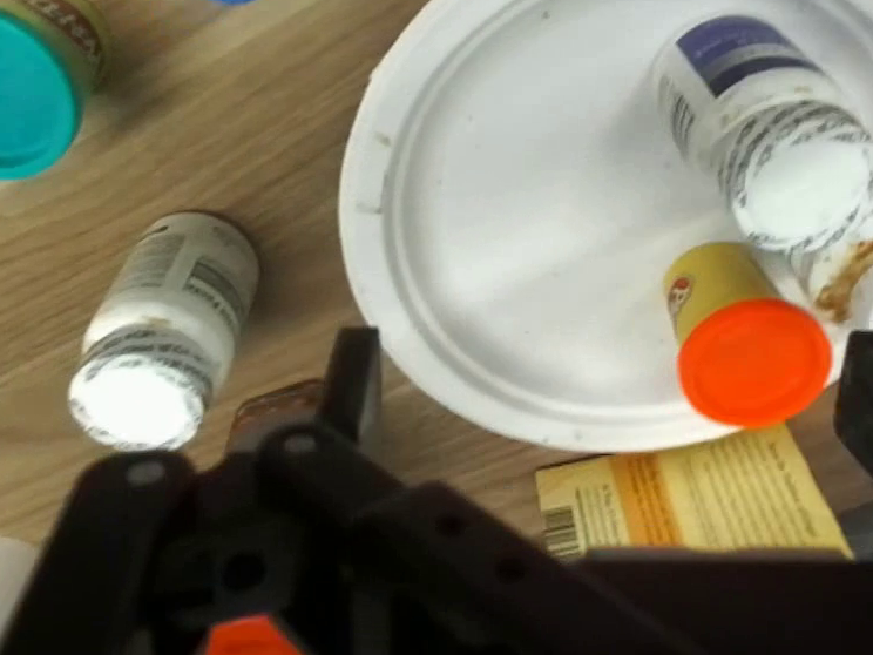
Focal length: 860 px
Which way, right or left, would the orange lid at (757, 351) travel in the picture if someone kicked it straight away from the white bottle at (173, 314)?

right

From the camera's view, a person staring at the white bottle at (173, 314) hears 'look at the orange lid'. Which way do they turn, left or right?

right

